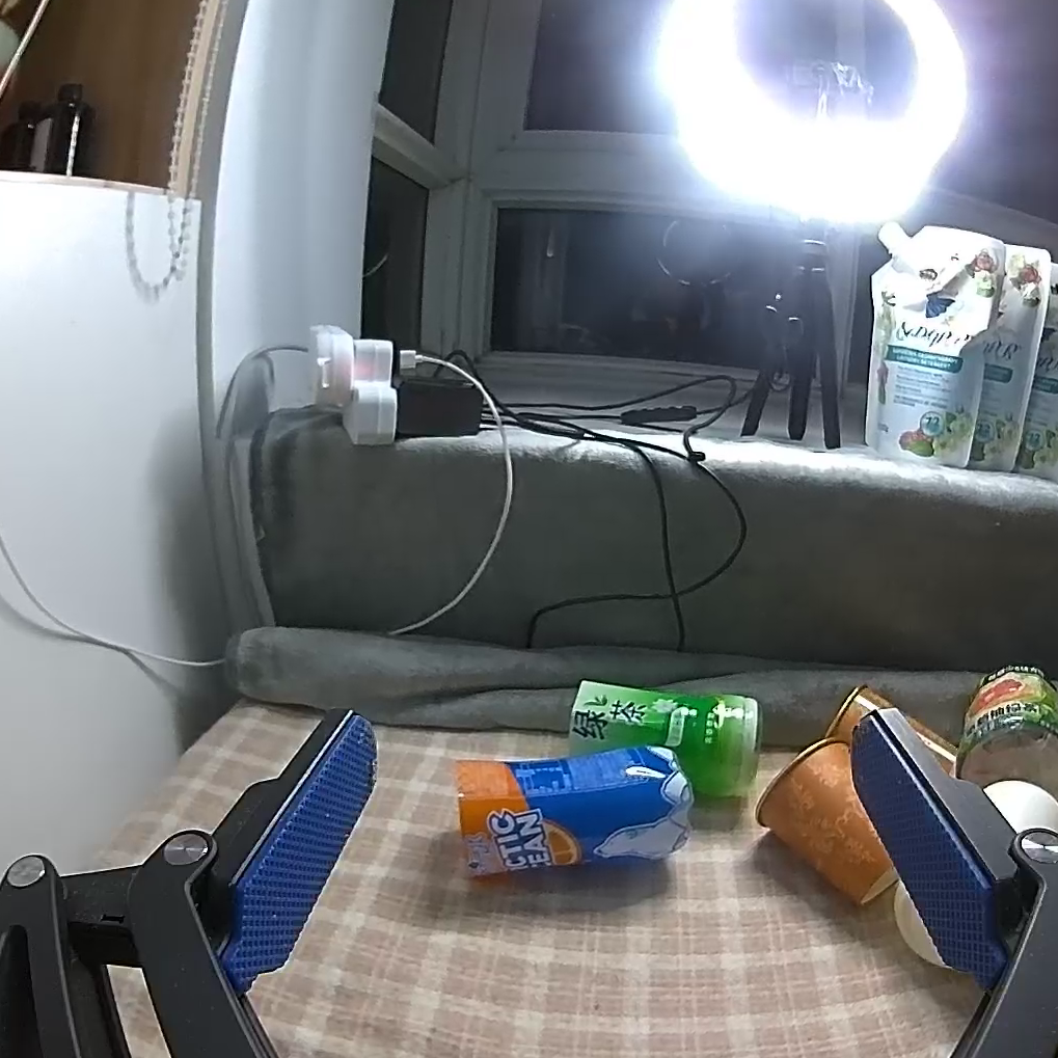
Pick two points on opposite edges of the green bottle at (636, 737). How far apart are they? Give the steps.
Actual span ≈ 11.4 cm
Opposite edges: (569, 731), (757, 749)
Span in the image = √((757 − 569)² + (749 − 731)²) = 189 px
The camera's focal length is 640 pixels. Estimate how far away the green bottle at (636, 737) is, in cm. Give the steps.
Depth = focal length × actual span ÷ span in the image = 640 × 11.4 ÷ 189 = 38.6 cm
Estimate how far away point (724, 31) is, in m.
0.40
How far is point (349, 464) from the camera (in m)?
0.43
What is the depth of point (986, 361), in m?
0.51
